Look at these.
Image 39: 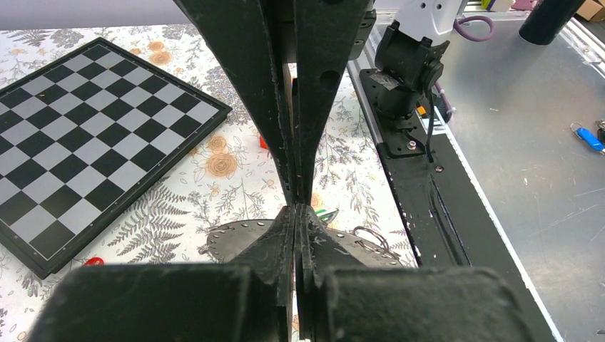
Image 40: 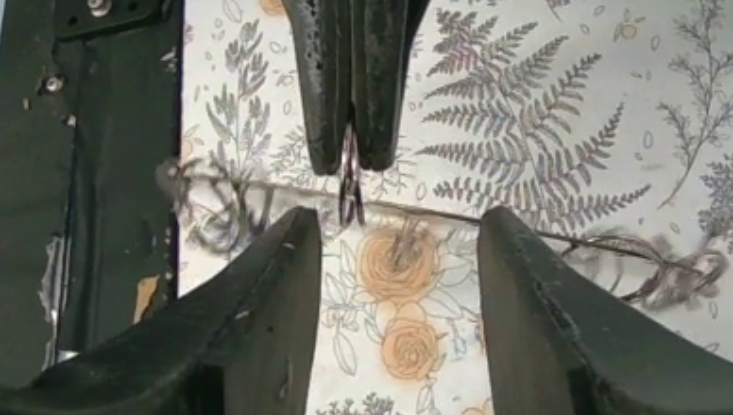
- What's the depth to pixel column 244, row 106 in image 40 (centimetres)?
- 44.4 cm
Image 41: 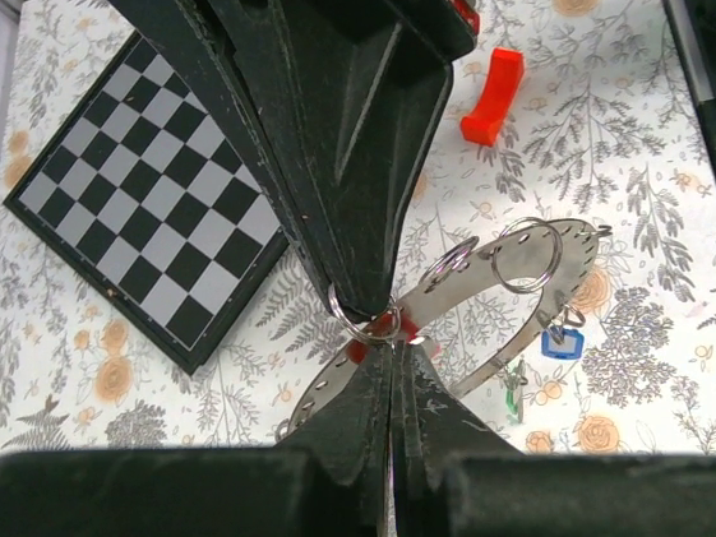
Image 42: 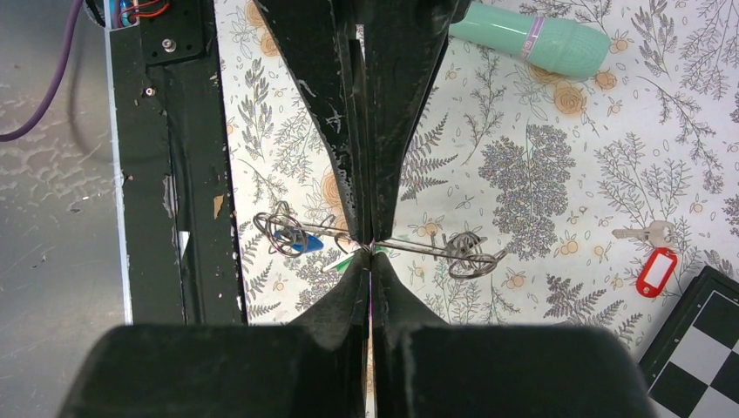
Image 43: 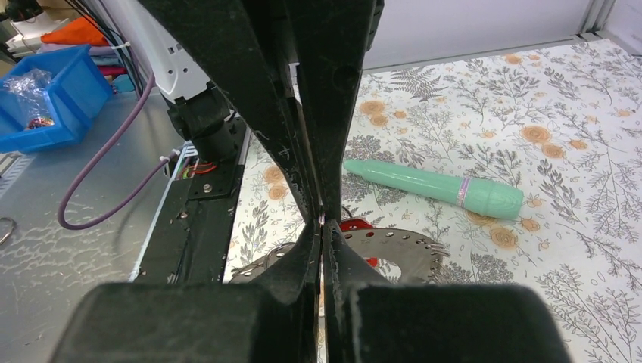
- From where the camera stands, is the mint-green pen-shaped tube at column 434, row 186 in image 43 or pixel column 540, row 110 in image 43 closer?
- The mint-green pen-shaped tube at column 434, row 186 in image 43
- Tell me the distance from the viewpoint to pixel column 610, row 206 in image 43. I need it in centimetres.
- 39.6 cm
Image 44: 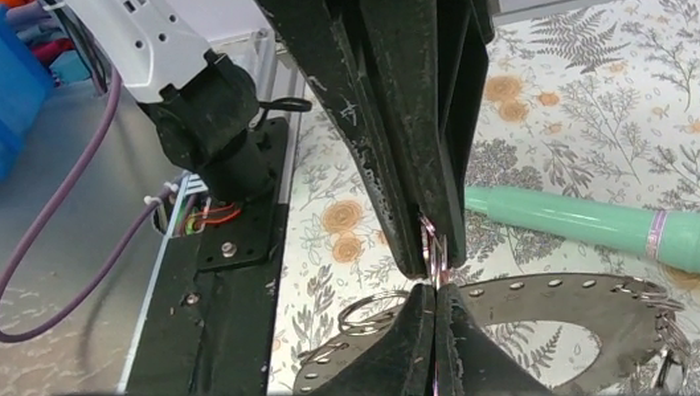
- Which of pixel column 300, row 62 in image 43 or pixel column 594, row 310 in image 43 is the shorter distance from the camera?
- Pixel column 300, row 62 in image 43
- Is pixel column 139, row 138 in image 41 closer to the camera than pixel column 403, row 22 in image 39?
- No
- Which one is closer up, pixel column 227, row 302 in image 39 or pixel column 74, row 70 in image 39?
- Pixel column 227, row 302 in image 39
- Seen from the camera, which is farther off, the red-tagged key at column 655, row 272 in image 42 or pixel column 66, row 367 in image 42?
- Pixel column 66, row 367 in image 42
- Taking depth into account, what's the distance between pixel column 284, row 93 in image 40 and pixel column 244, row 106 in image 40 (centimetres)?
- 2.3 cm
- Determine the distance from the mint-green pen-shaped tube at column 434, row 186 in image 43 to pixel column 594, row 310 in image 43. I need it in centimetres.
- 20.4 cm
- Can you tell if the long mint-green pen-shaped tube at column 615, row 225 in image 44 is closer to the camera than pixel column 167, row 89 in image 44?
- Yes
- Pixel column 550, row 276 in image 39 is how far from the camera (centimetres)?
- 37.8 cm
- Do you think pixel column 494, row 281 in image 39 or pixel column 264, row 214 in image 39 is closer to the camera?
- Pixel column 494, row 281 in image 39
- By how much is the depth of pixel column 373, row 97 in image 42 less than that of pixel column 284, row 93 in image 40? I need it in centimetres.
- 34.4 cm
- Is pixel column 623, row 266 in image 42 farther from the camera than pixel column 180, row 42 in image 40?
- No
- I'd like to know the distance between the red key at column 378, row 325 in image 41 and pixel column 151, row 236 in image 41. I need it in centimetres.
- 42.0 cm
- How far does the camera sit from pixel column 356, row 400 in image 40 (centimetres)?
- 37.5 cm
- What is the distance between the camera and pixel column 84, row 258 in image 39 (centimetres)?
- 36.1 cm
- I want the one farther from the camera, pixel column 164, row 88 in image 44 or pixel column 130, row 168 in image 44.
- Pixel column 130, row 168 in image 44
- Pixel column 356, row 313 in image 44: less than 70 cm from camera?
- Yes
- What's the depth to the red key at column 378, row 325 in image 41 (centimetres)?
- 15.2 cm
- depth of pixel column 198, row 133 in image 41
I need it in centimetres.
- 54.1 cm
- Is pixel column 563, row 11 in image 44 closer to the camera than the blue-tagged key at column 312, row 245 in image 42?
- No
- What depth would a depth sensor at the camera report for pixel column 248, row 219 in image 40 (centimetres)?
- 42.0 cm
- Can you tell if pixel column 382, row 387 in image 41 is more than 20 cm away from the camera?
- No
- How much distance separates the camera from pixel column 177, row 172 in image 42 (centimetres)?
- 40.0 cm
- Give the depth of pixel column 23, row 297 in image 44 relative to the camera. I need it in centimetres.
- 61.2 cm
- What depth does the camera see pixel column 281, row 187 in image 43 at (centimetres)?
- 50.5 cm
